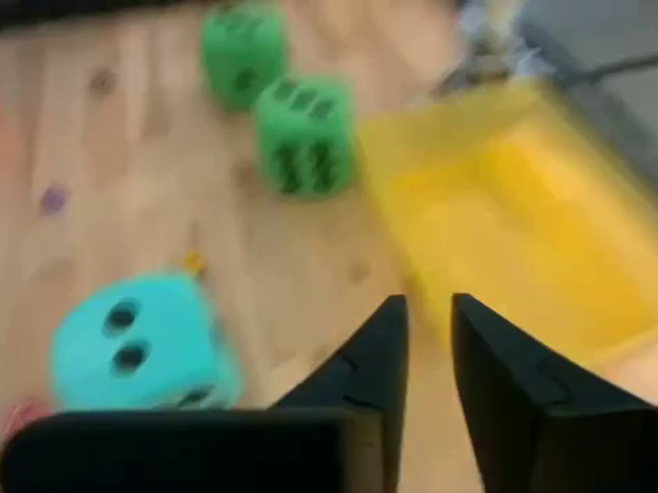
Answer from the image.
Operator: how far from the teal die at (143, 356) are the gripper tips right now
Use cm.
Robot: 20.7 centimetres
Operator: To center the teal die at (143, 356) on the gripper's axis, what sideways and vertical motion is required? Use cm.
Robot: 15.0 centimetres left; 8.8 centimetres down
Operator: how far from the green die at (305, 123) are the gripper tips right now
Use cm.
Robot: 28.8 centimetres
